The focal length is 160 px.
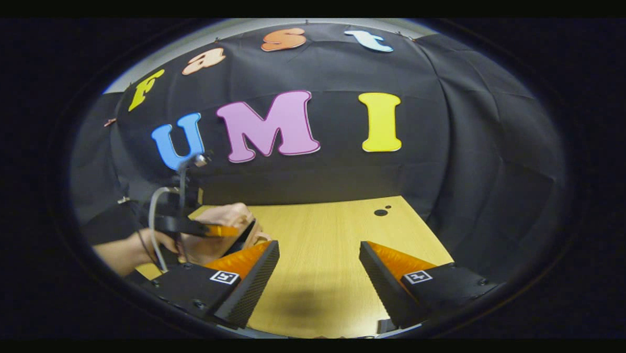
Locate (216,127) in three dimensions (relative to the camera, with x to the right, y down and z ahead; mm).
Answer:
(-380, -235, 507)

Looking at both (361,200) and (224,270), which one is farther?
(361,200)

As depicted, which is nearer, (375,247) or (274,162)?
(375,247)

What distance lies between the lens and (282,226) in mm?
575

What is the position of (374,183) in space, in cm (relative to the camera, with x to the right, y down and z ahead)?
(26.6, 3.0, 64.8)

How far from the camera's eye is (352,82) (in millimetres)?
432

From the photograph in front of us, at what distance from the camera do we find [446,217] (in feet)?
1.854

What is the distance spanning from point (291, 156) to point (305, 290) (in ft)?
1.639

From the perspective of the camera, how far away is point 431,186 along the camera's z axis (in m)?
0.638

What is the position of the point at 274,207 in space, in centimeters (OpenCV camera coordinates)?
(-18.4, 16.4, 72.4)

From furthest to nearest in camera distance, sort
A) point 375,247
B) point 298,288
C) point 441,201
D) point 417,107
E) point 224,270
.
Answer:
1. point 441,201
2. point 417,107
3. point 298,288
4. point 375,247
5. point 224,270

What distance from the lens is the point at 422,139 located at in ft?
1.712

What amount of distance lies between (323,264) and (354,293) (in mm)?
136

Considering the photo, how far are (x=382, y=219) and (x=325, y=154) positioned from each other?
35.1 centimetres

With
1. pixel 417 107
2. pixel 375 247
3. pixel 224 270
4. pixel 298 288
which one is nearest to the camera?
pixel 224 270

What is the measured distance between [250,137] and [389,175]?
585 mm

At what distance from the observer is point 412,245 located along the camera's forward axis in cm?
37.2

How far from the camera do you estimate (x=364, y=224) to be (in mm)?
530

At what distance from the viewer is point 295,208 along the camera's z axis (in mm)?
702

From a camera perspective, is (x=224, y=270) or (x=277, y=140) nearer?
(x=224, y=270)

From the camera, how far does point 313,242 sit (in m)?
0.471

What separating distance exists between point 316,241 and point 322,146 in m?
0.372

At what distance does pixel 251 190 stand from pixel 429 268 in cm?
70.2
